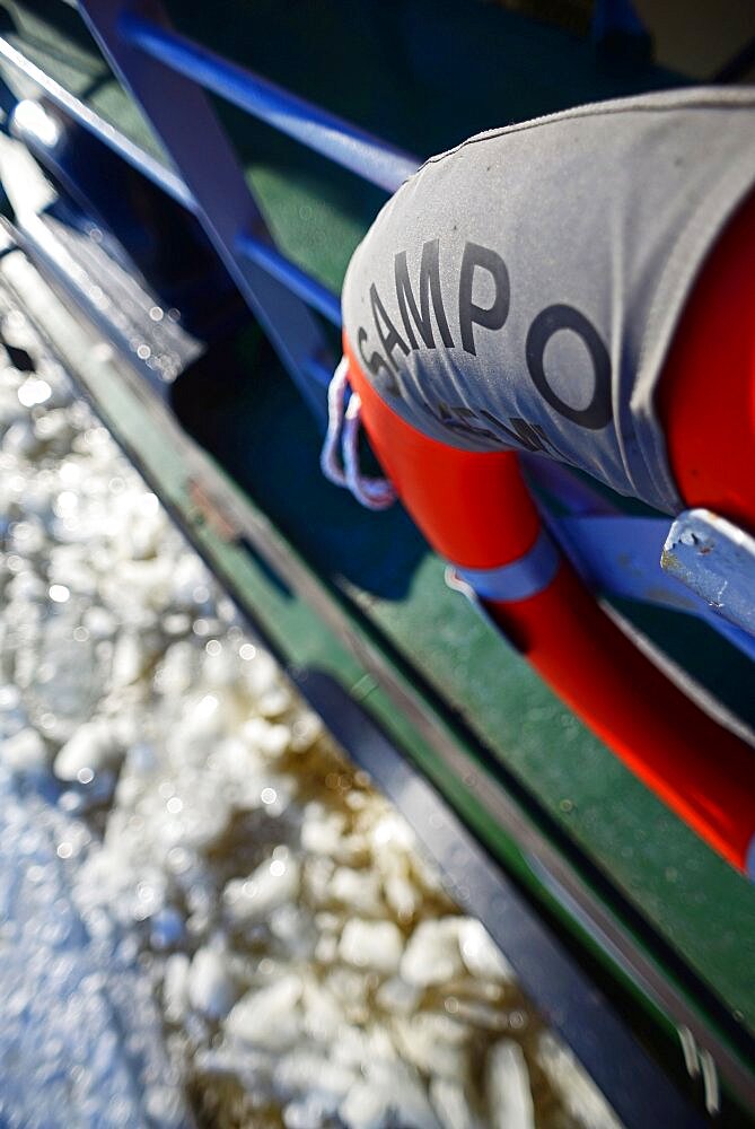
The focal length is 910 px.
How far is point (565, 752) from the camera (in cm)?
135.6
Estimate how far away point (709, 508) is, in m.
0.54
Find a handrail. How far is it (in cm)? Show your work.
Position in the image: (274, 105)
Edges: (119, 22), (407, 177)
Size in the image = sqrt((407 - 119)**2 + (177 - 22)**2) = 327 px
Actual size ~ 35.0 cm
Depth = focal length * actual size / size in the image = 910 * 35.0 / 327 = 97.4 cm
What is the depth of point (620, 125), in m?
0.52
